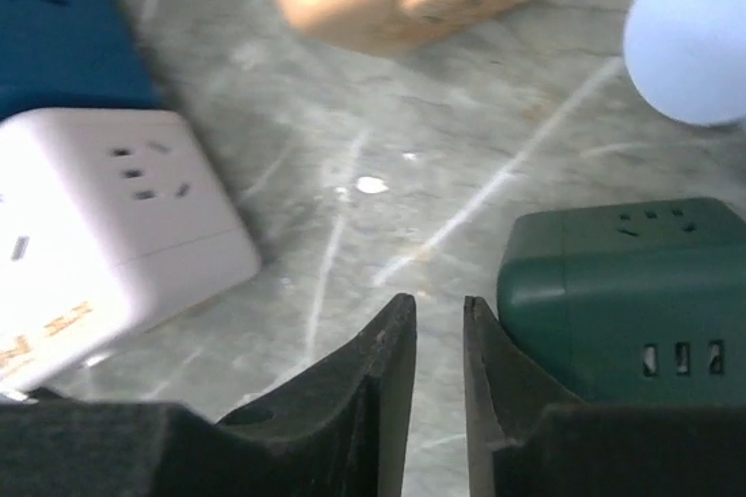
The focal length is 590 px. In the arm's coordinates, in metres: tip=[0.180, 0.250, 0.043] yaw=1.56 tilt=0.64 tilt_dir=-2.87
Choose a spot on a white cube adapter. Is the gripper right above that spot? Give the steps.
White cube adapter: pixel (73, 228)
Where the gripper would land: (466, 265)
Error right in the picture ≈ -0.080 m
Error up in the picture ≈ 0.023 m
Picture right, in the arm's axes = (cos(yaw), sin(yaw)) = (cos(1.56), sin(1.56)) = (0.011, 1.000)
Picture up, in the arm's axes = (-sin(yaw), cos(yaw)) = (-1.000, 0.011)
Move = error right · picture right + error up · picture up = -0.080 · (0.011, 1.000) + 0.023 · (-1.000, 0.011) = (-0.024, -0.080) m
Goal = tip + move = (0.180, 0.250) + (-0.024, -0.080) = (0.156, 0.170) m
Length of the move = √((-0.024)² + (-0.080)²) = 0.084 m
Lined up (within 0.02 m)? 0.084 ≥ 0.02, so no
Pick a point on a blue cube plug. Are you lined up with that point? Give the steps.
Blue cube plug: pixel (6, 41)
Where the gripper would land: (466, 265)
Error right in the picture ≈ -0.098 m
Error up in the picture ≈ 0.066 m
Picture right, in the arm's axes = (cos(yaw), sin(yaw)) = (cos(1.56), sin(1.56)) = (0.011, 1.000)
Picture up, in the arm's axes = (-sin(yaw), cos(yaw)) = (-1.000, 0.011)
Move = error right · picture right + error up · picture up = -0.098 · (0.011, 1.000) + 0.066 · (-1.000, 0.011) = (-0.067, -0.097) m
Goal = tip + move = (0.180, 0.250) + (-0.067, -0.097) = (0.113, 0.153) m
Length of the move = √((-0.067)² + (-0.097)²) = 0.118 m
Lined up (within 0.02 m)? 0.118 ≥ 0.02, so no
